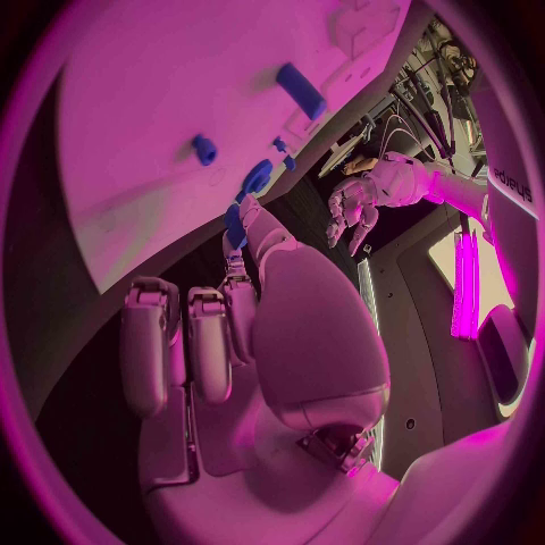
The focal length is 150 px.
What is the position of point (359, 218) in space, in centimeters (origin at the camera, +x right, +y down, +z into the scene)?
(20.1, -9.6, 29.6)

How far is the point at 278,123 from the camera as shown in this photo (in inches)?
5.93

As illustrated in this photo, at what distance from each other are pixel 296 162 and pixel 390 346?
1.759 meters

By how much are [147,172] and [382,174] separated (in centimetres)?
39.6

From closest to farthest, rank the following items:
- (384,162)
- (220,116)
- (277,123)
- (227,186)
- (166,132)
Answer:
1. (166,132)
2. (220,116)
3. (277,123)
4. (227,186)
5. (384,162)

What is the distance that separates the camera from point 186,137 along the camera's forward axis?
7.8 cm

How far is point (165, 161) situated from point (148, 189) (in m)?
0.021

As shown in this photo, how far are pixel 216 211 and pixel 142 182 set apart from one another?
16.2cm

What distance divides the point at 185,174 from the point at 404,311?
84.59 inches

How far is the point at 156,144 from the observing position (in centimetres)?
6.2

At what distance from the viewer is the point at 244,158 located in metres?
0.168

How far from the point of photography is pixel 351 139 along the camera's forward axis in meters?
1.181

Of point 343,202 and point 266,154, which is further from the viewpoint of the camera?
point 343,202

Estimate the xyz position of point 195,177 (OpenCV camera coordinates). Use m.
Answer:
(-0.068, -0.071, 0.123)

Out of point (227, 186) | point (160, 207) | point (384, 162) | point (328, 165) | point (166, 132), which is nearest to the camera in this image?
point (166, 132)

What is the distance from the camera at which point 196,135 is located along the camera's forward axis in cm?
8.4

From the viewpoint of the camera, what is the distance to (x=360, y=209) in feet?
0.956

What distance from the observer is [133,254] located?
122 mm

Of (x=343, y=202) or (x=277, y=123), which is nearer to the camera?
(x=277, y=123)

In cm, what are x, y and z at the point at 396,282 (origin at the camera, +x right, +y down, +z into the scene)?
(183.9, 10.9, 173.7)

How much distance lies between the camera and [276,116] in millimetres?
136

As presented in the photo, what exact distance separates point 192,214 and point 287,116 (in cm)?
15.5

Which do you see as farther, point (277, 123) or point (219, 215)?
point (219, 215)
